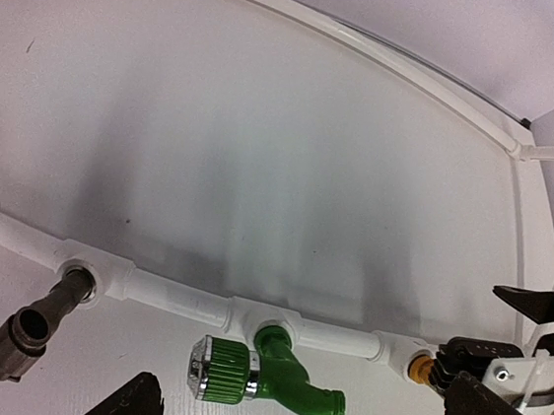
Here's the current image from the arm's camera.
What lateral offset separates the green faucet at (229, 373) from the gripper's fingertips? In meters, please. The left/right displacement of the green faucet at (229, 373) relative to the tool tip is 0.041 meters left.
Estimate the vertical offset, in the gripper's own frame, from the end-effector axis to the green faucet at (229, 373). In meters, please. The up/down offset of the green faucet at (229, 373) from the tool axis, in the end effector's frame, is 0.051 meters down.
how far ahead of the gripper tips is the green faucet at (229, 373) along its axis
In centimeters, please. The along-axis distance from the fingertips to the green faucet at (229, 373) works out to 4.8 centimeters.
